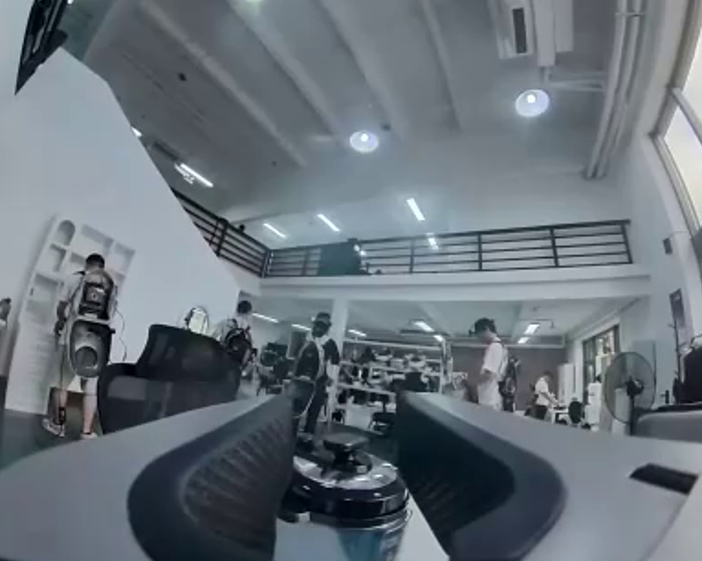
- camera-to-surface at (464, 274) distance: 452 centimetres
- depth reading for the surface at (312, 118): 571 centimetres
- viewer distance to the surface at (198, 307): 379 centimetres
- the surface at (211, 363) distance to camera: 92 centimetres
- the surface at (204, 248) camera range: 387 centimetres
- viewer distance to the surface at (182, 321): 352 centimetres
